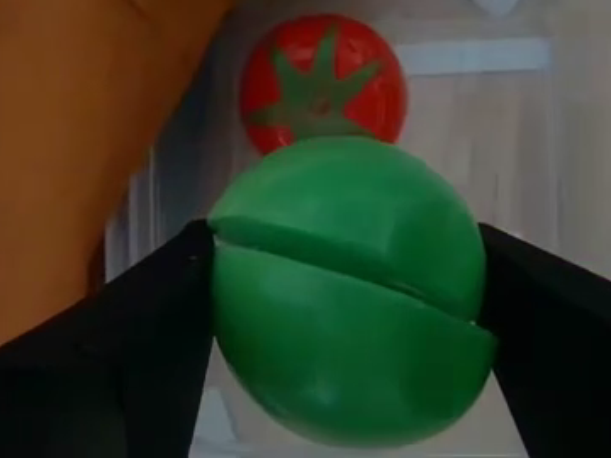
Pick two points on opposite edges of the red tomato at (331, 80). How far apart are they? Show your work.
Actual size: about 4.9 cm
Endpoints: (241, 89), (400, 74)
Apparent size = sqrt((400 - 241)^2 + (89 - 74)^2) = 160 px
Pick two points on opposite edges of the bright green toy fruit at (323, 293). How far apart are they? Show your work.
Actual size: about 4.3 cm
Endpoints: (213, 302), (483, 282)
Apparent size = sqrt((483 - 213)^2 + (302 - 282)^2) = 271 px
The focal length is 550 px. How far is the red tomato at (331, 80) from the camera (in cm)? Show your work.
Depth = focal length * actual size / apparent size = 550 * 4.9 / 160 = 16.8 cm
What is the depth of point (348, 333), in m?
0.077
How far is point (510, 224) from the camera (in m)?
0.209
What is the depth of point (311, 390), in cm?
7.9
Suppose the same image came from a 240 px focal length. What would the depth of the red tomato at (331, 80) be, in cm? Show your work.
Depth = focal length * actual size / apparent size = 240 * 4.9 / 160 = 7.3 cm
